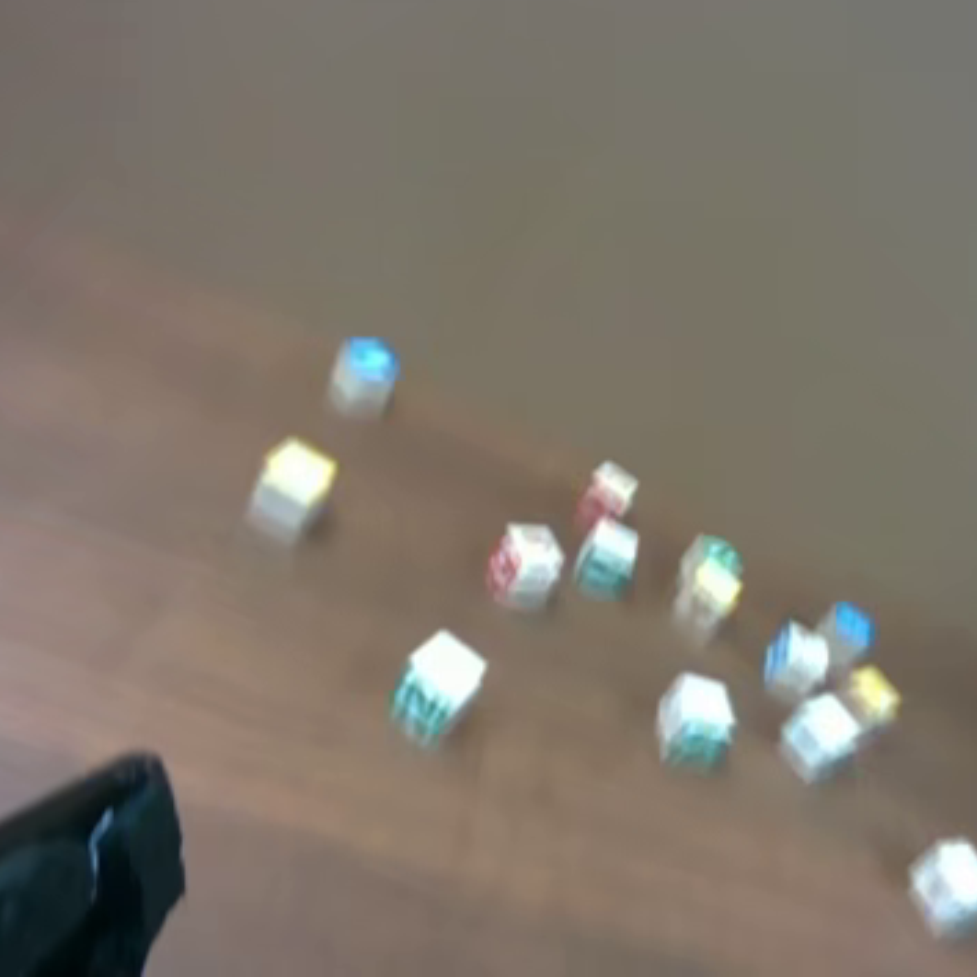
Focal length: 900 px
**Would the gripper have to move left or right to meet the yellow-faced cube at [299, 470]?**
left

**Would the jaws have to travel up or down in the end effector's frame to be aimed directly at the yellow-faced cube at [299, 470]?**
down

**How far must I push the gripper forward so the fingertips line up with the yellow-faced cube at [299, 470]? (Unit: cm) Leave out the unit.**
35.8

